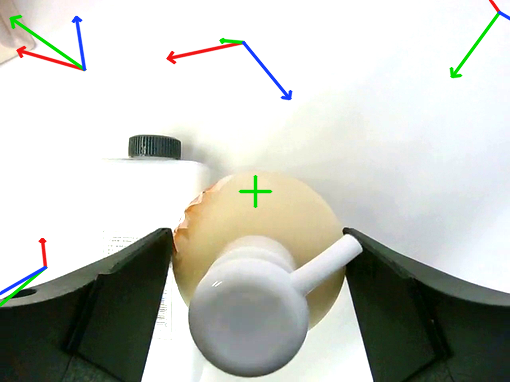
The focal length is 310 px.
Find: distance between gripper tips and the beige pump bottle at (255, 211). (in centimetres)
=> approx. 2.9 centimeters
